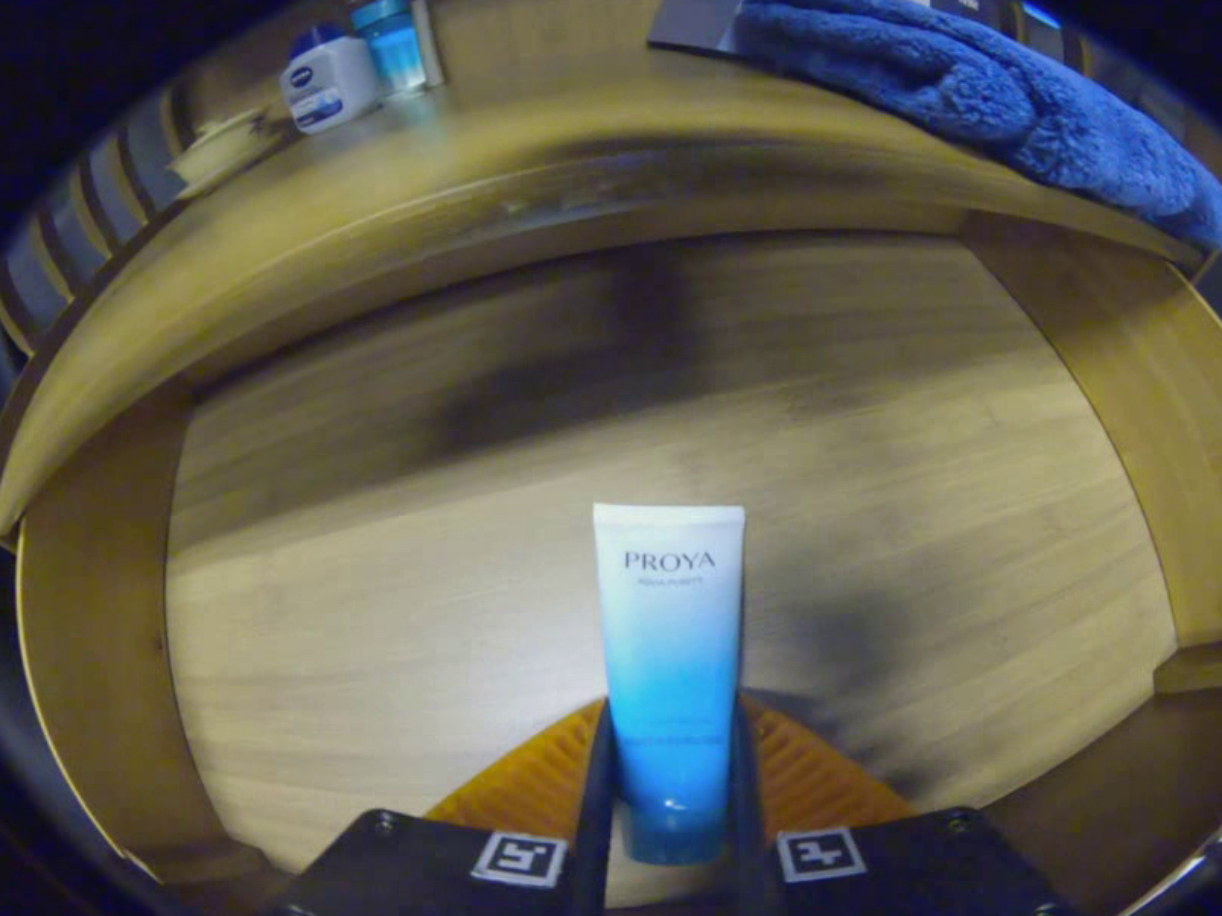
<question>From the camera, how far is the tube at pixel column 670, row 547?
A. 10 in
B. 5 in
C. 7 in</question>
<answer>B. 5 in</answer>
<question>Planning a pinch grasp: is the tube at pixel column 670, row 547 narrower than the 0.7 in finger gap?
A. Yes
B. No</question>
<answer>B. No</answer>
